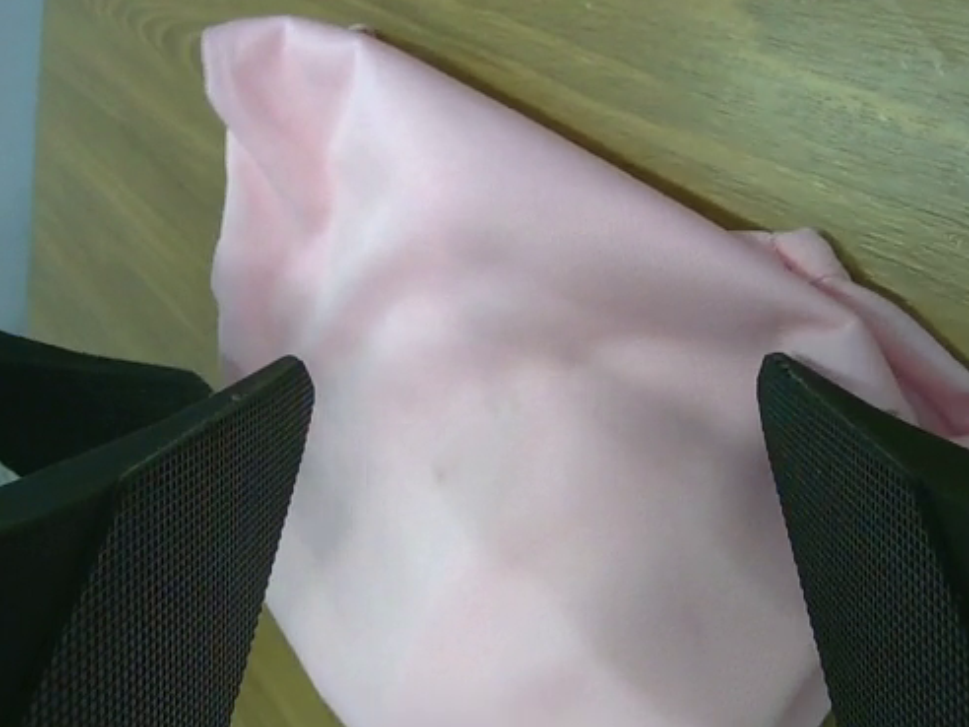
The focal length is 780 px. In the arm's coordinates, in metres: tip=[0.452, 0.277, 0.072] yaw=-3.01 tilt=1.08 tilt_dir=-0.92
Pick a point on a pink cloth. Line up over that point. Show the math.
Pink cloth: pixel (536, 542)
Going straight down, the gripper lands at: (635, 357)
Gap right in the image ≈ -0.025 m
Gap up in the image ≈ -0.046 m
Image right, in the arm's axes = (cos(yaw), sin(yaw)) = (cos(-3.01), sin(-3.01)) = (-0.991, -0.131)
Image up, in the arm's axes = (-sin(yaw), cos(yaw)) = (0.131, -0.991)
Move = gap right × image right + gap up × image up = -0.025 × (-0.991, -0.131) + (-0.046) × (0.131, -0.991) = (0.019, 0.049) m
Target = tip + move = (0.452, 0.277) + (0.019, 0.049) = (0.471, 0.326) m
Length of the move = √(0.019² + 0.049²) = 0.053 m
Already lined up (within 0.02 m)? 0.053 ≥ 0.02, so no
